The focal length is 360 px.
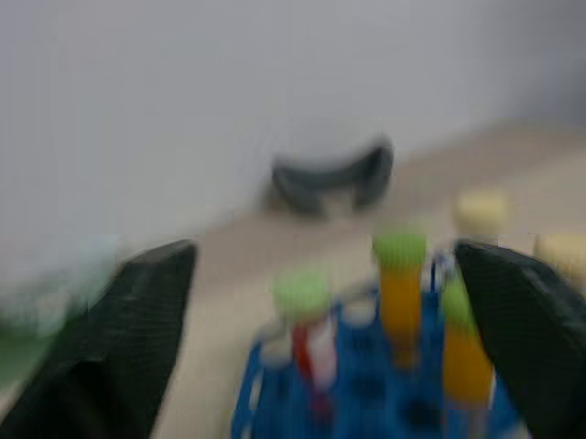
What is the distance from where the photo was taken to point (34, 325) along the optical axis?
0.430 m

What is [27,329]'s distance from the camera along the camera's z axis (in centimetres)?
44.1

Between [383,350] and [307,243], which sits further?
[307,243]

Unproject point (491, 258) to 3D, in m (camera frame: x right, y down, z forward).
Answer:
(0.045, 0.009, 0.082)

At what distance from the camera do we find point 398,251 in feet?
0.734

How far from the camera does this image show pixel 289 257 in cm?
47.0

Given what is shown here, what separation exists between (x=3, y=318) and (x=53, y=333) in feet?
0.225

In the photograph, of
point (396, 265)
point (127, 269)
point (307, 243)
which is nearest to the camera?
point (127, 269)

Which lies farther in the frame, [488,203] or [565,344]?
[488,203]

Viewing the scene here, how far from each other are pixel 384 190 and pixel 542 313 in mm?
512

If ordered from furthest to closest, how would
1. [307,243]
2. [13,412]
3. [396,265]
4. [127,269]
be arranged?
[307,243]
[396,265]
[127,269]
[13,412]

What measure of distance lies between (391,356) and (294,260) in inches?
8.81

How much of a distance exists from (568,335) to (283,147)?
0.599m

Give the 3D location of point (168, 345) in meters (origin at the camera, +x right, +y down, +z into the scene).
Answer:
(-0.027, 0.027, 0.077)

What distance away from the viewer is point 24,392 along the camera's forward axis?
0.054 m

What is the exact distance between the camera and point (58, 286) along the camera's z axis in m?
0.460

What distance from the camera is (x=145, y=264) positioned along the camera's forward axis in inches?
2.95

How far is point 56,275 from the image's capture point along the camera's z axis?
0.499 meters

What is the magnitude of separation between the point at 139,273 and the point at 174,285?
0.039 ft

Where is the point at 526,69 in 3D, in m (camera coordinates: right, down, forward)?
(0.549, -0.358, 0.843)

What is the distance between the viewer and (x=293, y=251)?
0.482m

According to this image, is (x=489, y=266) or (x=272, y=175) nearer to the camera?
(x=489, y=266)

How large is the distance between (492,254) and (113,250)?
607 millimetres
